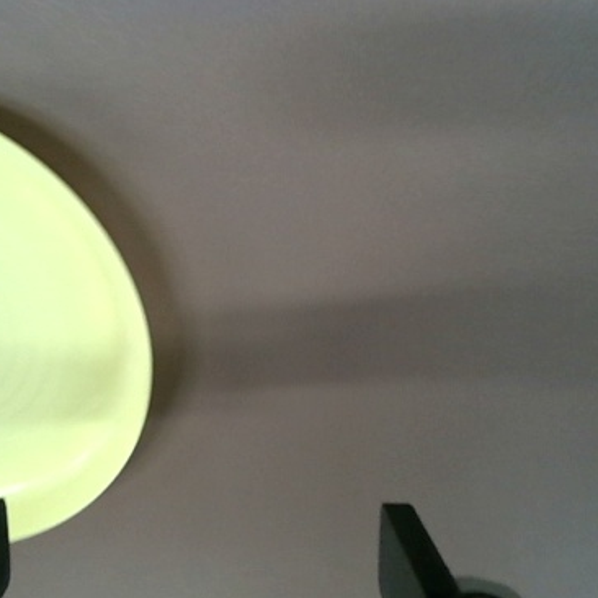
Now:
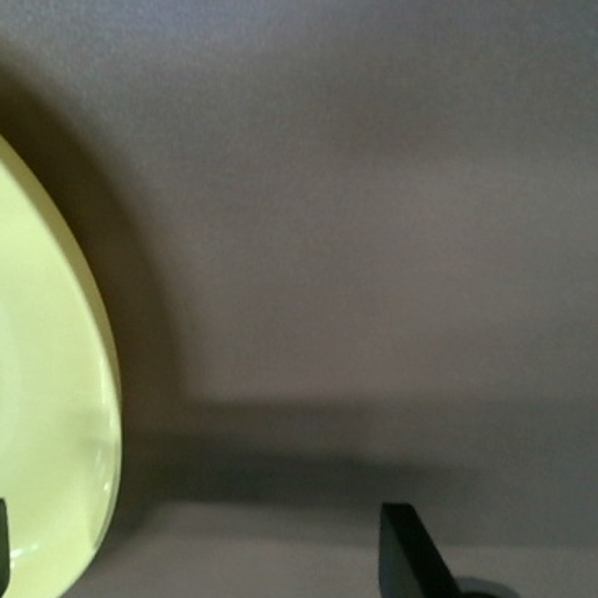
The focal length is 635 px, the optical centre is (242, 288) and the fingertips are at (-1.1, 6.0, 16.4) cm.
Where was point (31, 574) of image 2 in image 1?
[78, 481]
